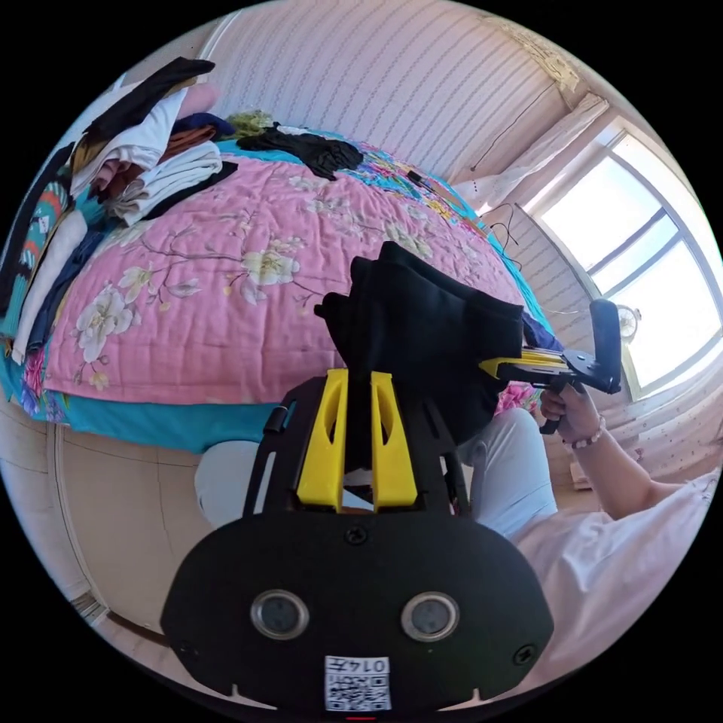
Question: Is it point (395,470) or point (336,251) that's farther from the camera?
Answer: point (336,251)

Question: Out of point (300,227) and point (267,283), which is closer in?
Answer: point (267,283)

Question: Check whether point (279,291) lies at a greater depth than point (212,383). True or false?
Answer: True

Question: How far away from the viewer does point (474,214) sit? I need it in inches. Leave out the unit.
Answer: 57.4

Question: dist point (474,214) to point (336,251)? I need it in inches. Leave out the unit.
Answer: 71.1

